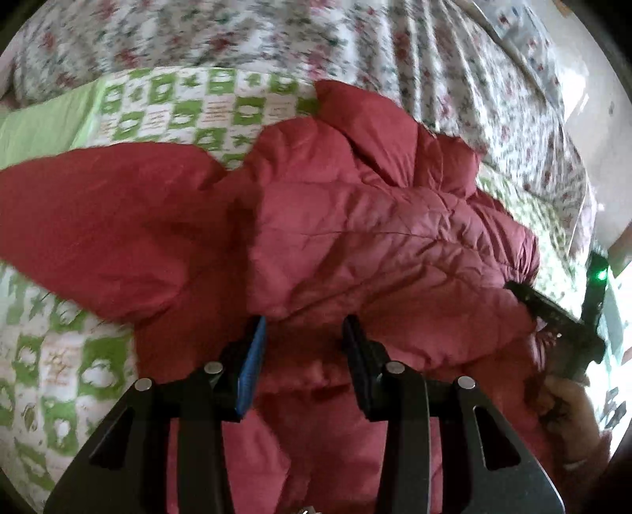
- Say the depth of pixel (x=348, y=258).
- The depth is 14 cm.
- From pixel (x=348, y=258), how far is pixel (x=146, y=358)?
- My estimate is 14 cm.
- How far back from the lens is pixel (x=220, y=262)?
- Estimated at 14 cm.
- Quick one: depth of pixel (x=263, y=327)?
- 11 cm.
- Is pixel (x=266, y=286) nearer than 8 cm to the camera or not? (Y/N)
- N
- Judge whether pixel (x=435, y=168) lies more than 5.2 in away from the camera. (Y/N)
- Y
